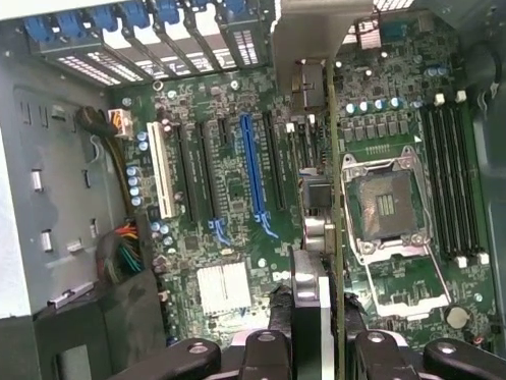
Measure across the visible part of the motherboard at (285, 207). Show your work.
Actual span: about 30.4 cm
Edge pixels: (152, 232), (477, 172)
Span in the image = sqrt((477 - 152)^2 + (232 - 172)^2) = 330 px
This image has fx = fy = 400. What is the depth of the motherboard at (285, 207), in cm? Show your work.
Distance = focal length * actual span / span in the image = 400 * 30.4 / 330 = 36.8 cm
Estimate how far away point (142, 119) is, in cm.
36.6
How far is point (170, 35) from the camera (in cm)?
26.6
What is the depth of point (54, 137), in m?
0.274
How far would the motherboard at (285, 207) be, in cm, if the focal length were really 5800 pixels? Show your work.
Distance = focal length * actual span / span in the image = 5800 * 30.4 / 330 = 534.3 cm
